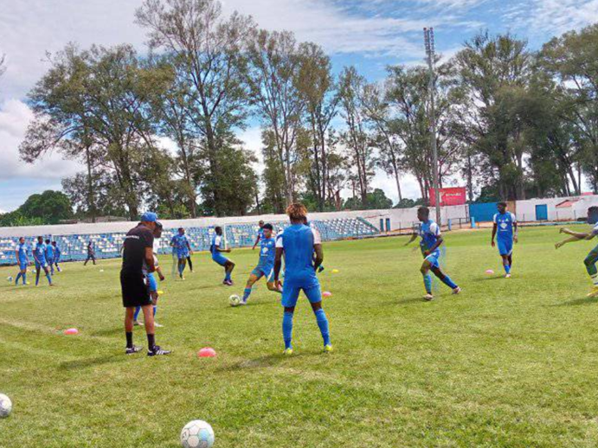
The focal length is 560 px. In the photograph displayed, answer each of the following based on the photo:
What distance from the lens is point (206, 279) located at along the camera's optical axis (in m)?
20.0

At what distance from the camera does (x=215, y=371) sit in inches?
278

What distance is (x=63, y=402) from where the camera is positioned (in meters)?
6.04

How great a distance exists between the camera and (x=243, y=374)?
6878 millimetres

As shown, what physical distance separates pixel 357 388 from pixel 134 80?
4574cm

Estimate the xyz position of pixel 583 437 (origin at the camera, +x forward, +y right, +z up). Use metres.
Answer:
(4.58, 2.25, -1.69)

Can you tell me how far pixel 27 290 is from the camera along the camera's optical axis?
1960cm

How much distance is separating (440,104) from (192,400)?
66.6m

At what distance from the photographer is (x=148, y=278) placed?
856 centimetres

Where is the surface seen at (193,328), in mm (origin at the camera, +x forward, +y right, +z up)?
(10229, -1952, -1926)

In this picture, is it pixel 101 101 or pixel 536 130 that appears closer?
pixel 101 101

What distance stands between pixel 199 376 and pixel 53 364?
98.0 inches

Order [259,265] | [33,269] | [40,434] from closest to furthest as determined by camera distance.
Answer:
[40,434], [259,265], [33,269]

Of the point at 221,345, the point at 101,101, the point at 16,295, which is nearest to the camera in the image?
the point at 221,345

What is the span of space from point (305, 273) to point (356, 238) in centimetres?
4719

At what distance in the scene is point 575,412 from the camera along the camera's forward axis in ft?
16.7

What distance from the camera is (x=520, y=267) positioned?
57.6ft

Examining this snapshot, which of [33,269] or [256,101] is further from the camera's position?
[256,101]

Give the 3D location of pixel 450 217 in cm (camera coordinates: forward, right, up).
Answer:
(5876, 1558, 67)

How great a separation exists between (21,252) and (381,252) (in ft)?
58.2

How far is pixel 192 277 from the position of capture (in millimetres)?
21339

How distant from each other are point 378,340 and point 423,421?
131 inches
